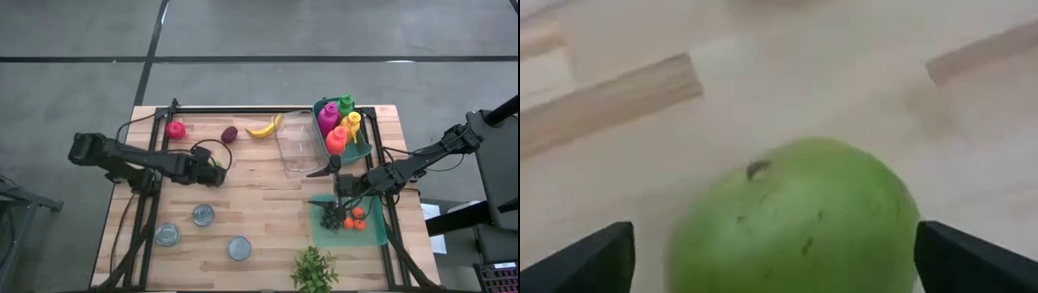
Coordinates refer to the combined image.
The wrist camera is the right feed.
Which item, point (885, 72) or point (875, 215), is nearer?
point (875, 215)

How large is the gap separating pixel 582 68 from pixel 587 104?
1.8 cm

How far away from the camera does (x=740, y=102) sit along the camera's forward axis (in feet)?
0.665

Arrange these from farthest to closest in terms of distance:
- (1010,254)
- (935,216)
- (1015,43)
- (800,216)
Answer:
(1015,43)
(935,216)
(800,216)
(1010,254)

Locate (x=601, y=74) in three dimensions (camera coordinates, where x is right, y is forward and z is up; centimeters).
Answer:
(-8.1, 20.3, 3.3)

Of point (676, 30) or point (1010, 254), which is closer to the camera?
point (1010, 254)

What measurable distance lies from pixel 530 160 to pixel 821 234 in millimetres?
139

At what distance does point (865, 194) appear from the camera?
0.420 ft

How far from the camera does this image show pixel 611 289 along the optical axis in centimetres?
8.7

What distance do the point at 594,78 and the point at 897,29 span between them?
14.0 centimetres

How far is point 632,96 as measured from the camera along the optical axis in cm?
20.1

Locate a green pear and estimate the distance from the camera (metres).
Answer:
(795, 266), 0.119 metres

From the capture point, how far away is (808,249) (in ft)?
0.394

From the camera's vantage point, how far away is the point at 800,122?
0.201 meters

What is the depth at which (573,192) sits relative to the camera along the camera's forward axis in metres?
0.187

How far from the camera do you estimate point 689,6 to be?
215 mm

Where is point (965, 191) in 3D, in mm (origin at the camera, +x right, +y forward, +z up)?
(76, 197, -19)

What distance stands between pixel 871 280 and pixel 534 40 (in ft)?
0.596
